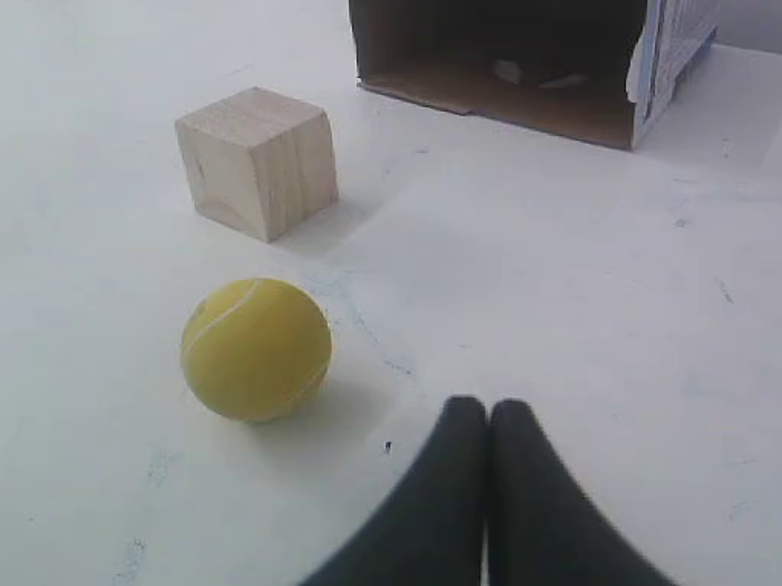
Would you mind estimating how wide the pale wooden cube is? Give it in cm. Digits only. 8.7
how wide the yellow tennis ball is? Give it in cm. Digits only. 6.0
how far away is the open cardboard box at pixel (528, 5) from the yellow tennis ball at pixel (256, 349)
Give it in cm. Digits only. 52.0
